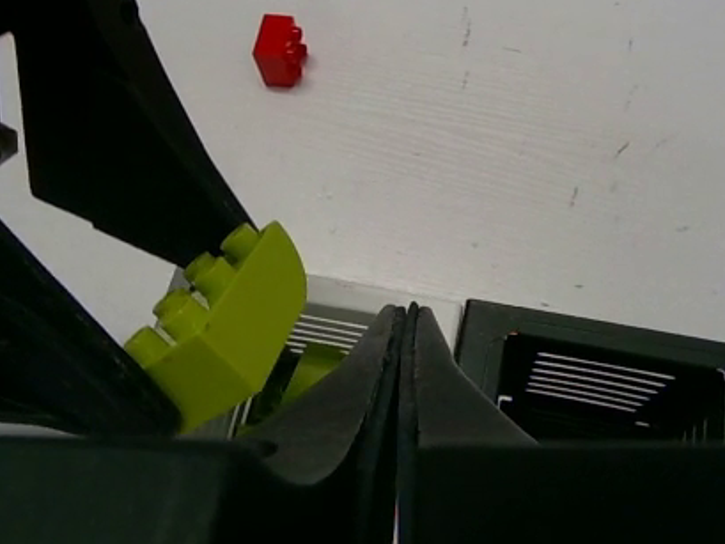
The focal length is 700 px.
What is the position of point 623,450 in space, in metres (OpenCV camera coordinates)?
(0.013, 0.009, 0.033)

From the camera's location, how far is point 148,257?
416 mm

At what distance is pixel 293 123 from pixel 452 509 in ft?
1.381

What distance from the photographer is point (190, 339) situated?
15.3cm

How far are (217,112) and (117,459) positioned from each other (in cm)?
43.4

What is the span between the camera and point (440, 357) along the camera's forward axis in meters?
0.114

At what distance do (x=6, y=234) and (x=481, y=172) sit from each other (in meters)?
0.308

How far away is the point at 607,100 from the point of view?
1.364ft

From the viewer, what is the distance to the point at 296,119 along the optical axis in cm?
43.8

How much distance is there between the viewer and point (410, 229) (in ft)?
1.316

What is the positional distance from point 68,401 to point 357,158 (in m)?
0.292

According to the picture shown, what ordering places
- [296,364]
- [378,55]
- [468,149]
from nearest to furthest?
[296,364], [468,149], [378,55]

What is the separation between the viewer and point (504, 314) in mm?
242

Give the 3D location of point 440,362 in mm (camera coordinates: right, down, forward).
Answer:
(13, 14, 111)

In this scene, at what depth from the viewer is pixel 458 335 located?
24.4 centimetres

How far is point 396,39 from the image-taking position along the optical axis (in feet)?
1.481

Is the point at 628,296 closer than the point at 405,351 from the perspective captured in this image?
No

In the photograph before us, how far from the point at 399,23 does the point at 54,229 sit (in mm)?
251

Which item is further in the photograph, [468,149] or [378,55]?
[378,55]

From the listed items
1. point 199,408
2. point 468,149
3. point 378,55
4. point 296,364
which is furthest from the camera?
point 378,55

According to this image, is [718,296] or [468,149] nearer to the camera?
[718,296]

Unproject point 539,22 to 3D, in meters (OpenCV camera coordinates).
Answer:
(0.117, -0.165, 0.443)

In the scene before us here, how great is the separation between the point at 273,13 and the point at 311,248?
151 mm
